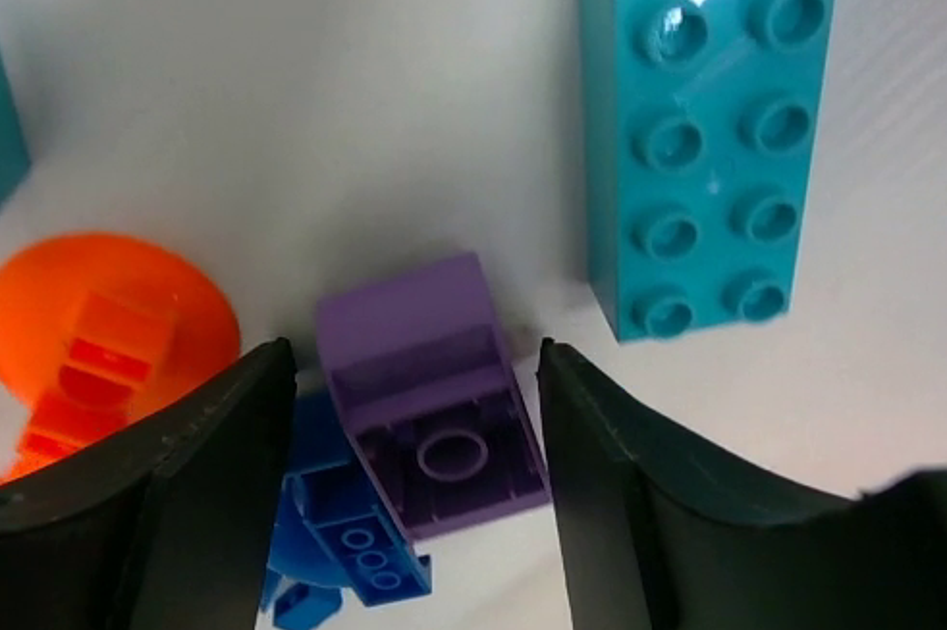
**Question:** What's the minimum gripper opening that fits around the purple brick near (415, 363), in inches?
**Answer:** Maybe 1.2 inches.

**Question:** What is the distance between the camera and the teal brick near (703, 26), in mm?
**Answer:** Looks like 102 millimeters.

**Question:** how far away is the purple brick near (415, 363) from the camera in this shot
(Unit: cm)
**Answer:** That's 12.7 centimeters.

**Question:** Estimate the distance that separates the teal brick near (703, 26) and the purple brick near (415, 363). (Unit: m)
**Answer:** Roughly 0.068 meters in a straight line.

